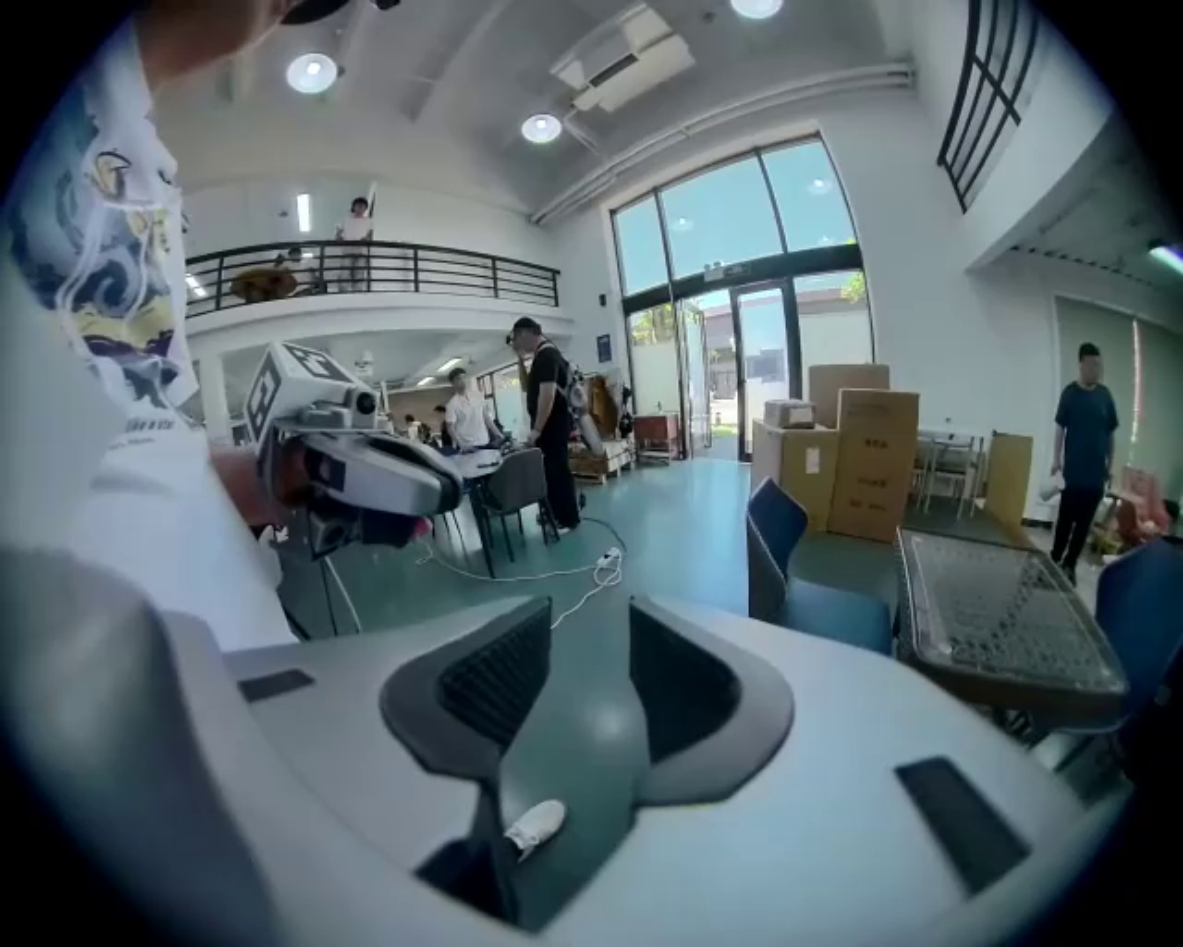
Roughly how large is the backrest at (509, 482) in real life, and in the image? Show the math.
Physical size ≈ 42.6 cm
Edges: (486, 487), (544, 475)
Size in pixels = sqrt((544 - 486)^2 + (487 - 475)^2) = 59 px
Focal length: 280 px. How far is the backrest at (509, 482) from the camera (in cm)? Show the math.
Distance = focal length * physical size / size in pixels = 280 * 42.6 / 59 = 202.2 cm
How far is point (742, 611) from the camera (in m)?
1.305
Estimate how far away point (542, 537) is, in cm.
238.9
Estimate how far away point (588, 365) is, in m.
5.041
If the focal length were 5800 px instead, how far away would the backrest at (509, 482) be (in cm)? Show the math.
Distance = focal length * physical size / size in pixels = 5800 * 42.6 / 59 = 4187.8 cm
